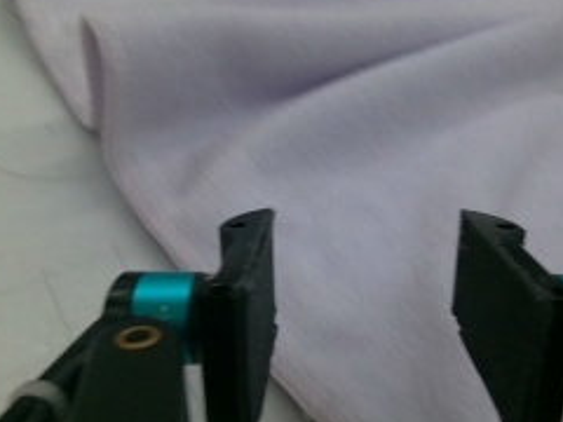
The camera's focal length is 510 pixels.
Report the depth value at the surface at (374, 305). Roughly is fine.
15 cm
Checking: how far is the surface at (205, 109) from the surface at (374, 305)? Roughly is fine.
9 cm
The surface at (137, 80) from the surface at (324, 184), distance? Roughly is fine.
7 cm
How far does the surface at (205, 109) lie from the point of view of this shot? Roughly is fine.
18 cm
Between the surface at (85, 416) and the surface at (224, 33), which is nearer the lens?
The surface at (85, 416)
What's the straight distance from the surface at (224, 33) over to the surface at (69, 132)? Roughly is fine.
6 cm
